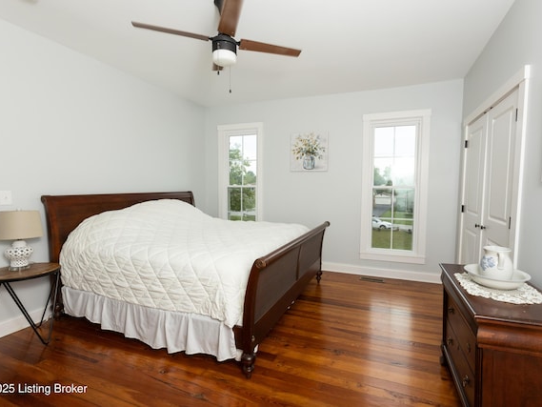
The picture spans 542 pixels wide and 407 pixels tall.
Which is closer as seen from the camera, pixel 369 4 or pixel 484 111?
pixel 369 4

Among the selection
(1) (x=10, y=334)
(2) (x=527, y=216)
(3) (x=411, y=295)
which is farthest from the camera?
(3) (x=411, y=295)

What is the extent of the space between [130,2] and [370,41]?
6.48 feet

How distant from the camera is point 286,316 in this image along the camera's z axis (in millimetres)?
2682

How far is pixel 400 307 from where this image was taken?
284 cm

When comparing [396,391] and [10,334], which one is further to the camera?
[10,334]

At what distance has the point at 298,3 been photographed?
201 cm

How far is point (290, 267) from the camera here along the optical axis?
2.50 m

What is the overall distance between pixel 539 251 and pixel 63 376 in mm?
3035

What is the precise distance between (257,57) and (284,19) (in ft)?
2.29

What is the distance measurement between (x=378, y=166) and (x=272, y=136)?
164cm

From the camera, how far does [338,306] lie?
114 inches

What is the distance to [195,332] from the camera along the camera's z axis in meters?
1.98

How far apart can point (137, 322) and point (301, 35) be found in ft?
8.96

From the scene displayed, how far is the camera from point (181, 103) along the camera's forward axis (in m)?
4.24

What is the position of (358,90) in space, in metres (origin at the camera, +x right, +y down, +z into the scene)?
(1.21, -1.55, 3.75)

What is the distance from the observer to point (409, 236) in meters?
3.73

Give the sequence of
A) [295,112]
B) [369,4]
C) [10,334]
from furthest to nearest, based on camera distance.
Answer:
1. [295,112]
2. [10,334]
3. [369,4]

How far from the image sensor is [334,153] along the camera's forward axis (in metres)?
3.98

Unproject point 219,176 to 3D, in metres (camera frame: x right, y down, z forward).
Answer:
(-0.86, -0.45, 4.76)

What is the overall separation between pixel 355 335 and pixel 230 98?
3574 mm

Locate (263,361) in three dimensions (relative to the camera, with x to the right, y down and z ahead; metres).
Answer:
(-0.05, 1.13, 2.00)

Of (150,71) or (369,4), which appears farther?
(150,71)
